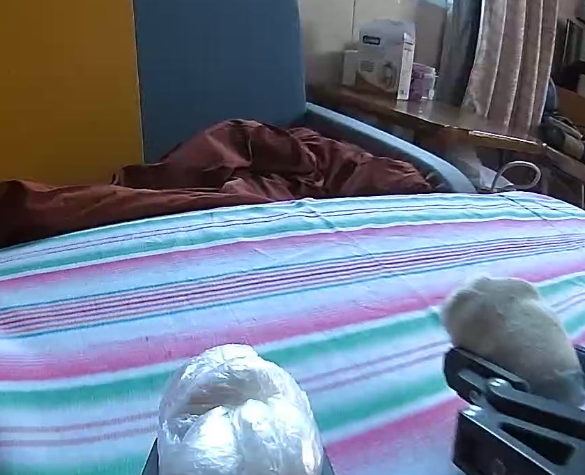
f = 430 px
<question>From where the camera stands, is the point at column 268, row 100 or the point at column 134, row 280 closer?
(a) the point at column 268, row 100 (b) the point at column 134, row 280</question>
<answer>(b)</answer>
<question>Check which of the point at column 451, row 31 and the point at column 495, row 317 is farther from the camera.
(a) the point at column 451, row 31 (b) the point at column 495, row 317</question>
<answer>(a)</answer>
<question>Which of the point at column 462, row 329 or the point at column 337, row 202 is the shorter distance from the camera?
(a) the point at column 462, row 329 (b) the point at column 337, row 202</question>
<answer>(a)</answer>
